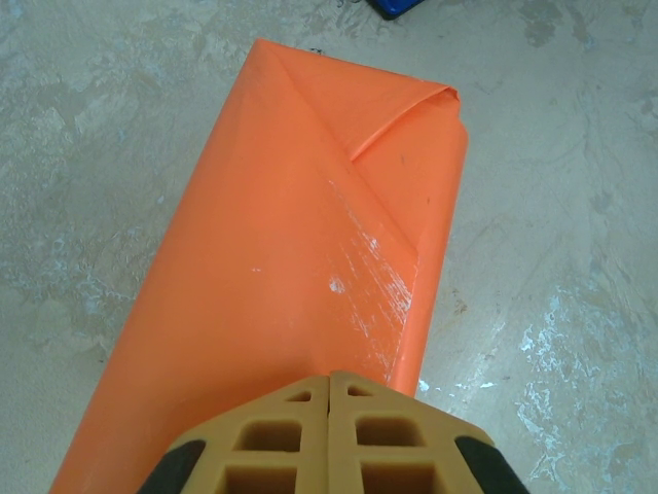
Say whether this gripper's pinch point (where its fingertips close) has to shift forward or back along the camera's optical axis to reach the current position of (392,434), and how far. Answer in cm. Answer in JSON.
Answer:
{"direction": "back", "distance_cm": 2.1}

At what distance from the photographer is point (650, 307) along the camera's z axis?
0.982 feet

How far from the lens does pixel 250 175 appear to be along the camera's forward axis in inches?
4.03

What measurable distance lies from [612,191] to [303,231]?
33.0 centimetres

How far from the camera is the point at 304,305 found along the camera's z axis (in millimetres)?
94

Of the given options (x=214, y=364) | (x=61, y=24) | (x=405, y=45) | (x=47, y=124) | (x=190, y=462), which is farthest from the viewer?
(x=405, y=45)

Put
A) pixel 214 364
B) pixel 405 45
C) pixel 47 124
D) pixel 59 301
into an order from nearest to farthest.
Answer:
pixel 214 364 < pixel 59 301 < pixel 47 124 < pixel 405 45

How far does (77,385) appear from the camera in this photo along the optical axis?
21.7 centimetres

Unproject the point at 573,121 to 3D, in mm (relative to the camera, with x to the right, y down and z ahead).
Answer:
(210, -103, 335)

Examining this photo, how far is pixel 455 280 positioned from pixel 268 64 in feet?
0.681

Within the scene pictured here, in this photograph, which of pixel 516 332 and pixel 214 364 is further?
pixel 516 332

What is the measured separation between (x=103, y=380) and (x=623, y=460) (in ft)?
1.055

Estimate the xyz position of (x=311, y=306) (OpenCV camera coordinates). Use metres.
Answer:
(-0.003, 0.014, 0.094)

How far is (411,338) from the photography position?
9.6 centimetres

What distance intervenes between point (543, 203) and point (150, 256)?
0.285 metres

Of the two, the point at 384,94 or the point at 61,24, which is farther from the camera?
the point at 61,24

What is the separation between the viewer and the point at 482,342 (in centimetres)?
26.7

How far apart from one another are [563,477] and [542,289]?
120 millimetres

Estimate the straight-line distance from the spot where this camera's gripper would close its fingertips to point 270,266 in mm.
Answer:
32

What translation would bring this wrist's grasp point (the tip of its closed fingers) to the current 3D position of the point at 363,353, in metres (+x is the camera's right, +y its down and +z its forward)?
(0.008, -0.009, -0.001)

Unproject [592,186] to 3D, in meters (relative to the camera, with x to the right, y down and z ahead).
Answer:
(0.216, -0.046, 0.320)

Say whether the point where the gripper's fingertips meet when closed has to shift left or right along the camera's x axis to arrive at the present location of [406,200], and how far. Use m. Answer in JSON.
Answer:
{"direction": "right", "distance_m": 0.022}

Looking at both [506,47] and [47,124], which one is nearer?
[47,124]

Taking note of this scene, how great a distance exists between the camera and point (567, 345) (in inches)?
10.95

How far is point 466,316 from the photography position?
27.0cm

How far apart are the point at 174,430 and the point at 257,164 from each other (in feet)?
0.213

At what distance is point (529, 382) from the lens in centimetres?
26.6
